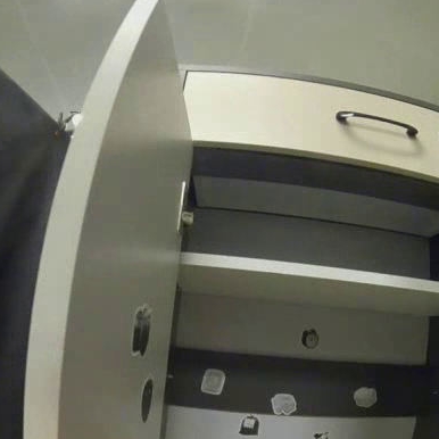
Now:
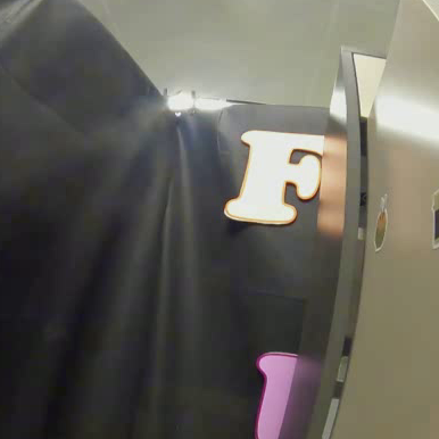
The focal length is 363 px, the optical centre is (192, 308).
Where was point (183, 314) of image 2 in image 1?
hidden
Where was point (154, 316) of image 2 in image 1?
hidden
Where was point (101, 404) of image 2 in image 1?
[0, 420]
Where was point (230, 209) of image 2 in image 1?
hidden
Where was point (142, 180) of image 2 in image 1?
[29, 205]
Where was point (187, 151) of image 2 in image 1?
hidden
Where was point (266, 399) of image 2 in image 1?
hidden
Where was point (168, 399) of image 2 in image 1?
hidden
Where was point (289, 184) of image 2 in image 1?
hidden
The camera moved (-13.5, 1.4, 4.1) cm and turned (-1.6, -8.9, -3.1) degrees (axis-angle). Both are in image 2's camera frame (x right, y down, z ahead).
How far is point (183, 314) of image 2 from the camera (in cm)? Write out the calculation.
In image 1: hidden, so can't triangulate
Depth ~ 84.8 cm
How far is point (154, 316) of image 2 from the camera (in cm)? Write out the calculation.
In image 1: hidden, so can't triangulate
Depth ~ 82.8 cm
